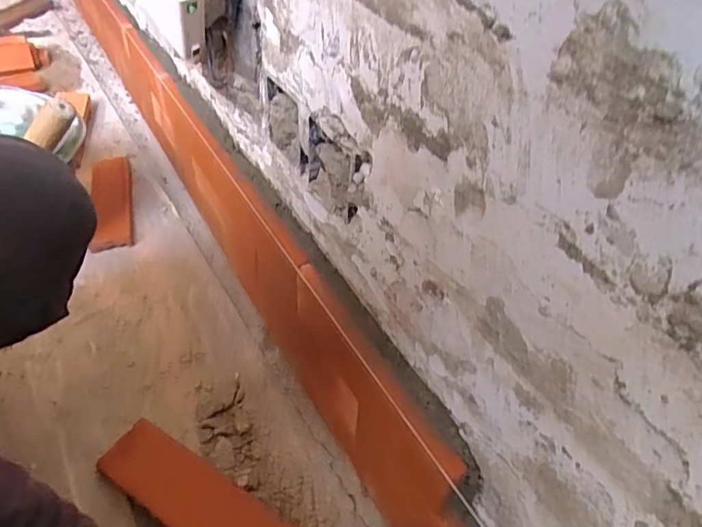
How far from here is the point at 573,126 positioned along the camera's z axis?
7.76 inches

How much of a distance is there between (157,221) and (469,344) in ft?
1.990

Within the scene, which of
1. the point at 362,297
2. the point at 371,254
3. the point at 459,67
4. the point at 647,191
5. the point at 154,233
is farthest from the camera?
the point at 154,233

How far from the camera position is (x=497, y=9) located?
20.7 centimetres

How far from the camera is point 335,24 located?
323 millimetres

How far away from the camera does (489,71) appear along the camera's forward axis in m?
0.224

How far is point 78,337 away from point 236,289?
19.7 cm

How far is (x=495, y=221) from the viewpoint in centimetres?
25.1

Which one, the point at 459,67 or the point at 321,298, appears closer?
the point at 459,67

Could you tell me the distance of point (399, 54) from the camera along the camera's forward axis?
0.905 feet

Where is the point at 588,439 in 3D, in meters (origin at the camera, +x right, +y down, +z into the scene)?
(0.117, 0.087, 0.244)

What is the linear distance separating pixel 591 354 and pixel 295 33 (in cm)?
30.3

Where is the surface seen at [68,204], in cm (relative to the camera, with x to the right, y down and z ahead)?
(-20.6, -4.3, 36.0)

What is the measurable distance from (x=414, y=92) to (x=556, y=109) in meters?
0.093

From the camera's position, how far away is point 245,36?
46.8 cm

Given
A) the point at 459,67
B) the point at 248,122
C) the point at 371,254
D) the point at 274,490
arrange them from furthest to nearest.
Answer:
the point at 248,122 > the point at 274,490 > the point at 371,254 > the point at 459,67

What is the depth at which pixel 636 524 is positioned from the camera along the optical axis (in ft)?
0.763

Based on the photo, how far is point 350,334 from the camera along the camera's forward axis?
1.374 feet

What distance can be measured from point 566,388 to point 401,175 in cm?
15.5

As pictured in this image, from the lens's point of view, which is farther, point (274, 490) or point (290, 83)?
point (274, 490)

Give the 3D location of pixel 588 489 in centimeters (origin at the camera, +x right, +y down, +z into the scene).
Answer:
(12.2, 11.6, 25.4)

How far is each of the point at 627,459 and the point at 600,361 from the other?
48 millimetres

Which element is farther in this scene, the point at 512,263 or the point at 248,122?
the point at 248,122
